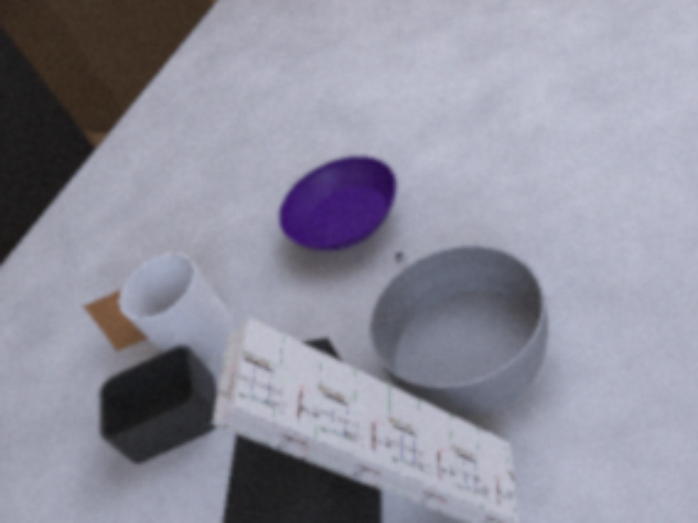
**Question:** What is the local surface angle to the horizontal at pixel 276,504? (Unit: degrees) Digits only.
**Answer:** 0

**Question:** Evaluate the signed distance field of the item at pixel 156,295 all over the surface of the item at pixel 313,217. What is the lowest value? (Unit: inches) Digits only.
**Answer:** 3.4

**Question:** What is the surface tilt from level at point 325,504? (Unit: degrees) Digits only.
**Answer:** 88

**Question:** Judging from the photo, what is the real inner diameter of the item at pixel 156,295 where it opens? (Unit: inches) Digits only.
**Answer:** 2.9

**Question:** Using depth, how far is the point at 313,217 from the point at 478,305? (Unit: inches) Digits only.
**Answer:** 8.6

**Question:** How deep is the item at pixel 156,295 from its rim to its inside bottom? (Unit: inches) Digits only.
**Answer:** 2.9

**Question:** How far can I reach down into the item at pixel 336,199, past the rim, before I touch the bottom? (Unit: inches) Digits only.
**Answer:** 1.0

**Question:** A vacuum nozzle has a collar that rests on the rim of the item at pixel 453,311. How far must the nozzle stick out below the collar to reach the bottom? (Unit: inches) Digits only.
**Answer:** 1.9

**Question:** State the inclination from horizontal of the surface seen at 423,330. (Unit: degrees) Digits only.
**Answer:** 1

